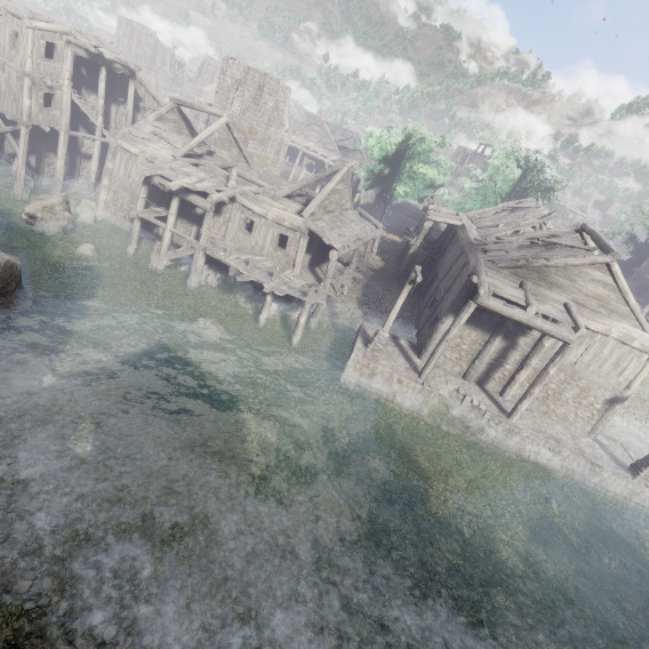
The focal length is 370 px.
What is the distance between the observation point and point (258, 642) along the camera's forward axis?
817 centimetres

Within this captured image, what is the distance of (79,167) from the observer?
1114 inches

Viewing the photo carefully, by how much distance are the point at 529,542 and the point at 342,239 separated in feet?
53.4

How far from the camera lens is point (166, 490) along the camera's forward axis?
10.4 m

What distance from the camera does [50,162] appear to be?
26582 millimetres

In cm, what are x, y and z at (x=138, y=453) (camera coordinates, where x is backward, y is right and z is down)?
(-1107, -553, 380)

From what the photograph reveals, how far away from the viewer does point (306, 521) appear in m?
11.1

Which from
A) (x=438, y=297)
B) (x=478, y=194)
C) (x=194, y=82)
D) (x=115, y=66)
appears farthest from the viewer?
(x=194, y=82)

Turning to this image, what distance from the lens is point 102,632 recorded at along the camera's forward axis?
730 cm

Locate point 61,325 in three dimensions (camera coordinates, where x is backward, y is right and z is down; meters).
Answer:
(-14.87, -10.71, -0.01)

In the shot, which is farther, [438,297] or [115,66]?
[115,66]

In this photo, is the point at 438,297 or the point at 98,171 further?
the point at 98,171

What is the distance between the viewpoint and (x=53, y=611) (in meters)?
7.24

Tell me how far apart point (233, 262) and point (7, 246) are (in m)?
11.3

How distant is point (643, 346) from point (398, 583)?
15921 millimetres

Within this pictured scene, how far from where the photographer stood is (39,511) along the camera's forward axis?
8.72m

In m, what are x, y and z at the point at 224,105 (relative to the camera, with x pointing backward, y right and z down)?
(-35.01, -9.84, -21.58)

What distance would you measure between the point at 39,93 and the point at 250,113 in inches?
658

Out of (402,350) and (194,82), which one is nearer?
(402,350)

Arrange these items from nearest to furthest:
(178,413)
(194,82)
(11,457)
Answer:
(11,457), (178,413), (194,82)

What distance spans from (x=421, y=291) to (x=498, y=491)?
50.7ft

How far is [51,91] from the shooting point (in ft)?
74.6

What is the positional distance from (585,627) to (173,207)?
2415 centimetres
